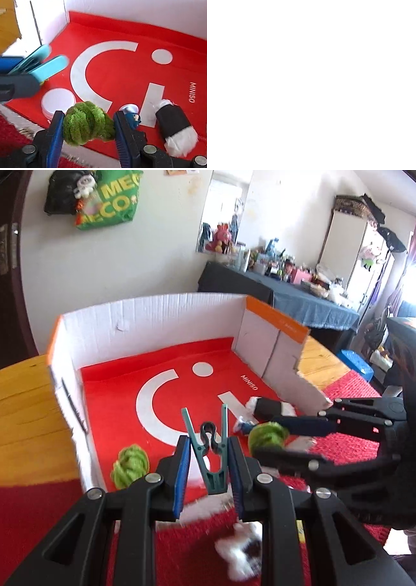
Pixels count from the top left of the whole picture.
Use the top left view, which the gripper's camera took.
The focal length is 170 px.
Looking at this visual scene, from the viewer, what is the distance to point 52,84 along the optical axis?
0.726 ft

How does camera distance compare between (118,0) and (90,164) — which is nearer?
(90,164)

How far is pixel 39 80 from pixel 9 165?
0.07 metres

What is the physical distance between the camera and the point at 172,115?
163 mm

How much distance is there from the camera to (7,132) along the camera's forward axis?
0.18 meters

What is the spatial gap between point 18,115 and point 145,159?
0.498 ft

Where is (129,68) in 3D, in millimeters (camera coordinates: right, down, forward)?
(36, -22, 240)

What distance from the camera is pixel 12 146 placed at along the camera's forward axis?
16.8 cm

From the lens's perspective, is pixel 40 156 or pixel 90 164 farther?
pixel 90 164

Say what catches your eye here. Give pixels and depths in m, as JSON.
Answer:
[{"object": "green scrunchie", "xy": [88, 127], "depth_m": 0.108}]

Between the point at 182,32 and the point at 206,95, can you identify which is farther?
the point at 182,32

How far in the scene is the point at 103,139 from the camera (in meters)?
0.11

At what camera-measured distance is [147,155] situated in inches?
2.97

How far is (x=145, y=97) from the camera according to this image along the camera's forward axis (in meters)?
0.21

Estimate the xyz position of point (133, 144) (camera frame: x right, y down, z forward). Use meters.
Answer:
(0.016, 0.031, 0.085)

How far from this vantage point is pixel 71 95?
0.19 metres

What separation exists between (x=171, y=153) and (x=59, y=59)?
0.12m

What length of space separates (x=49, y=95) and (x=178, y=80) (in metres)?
0.17
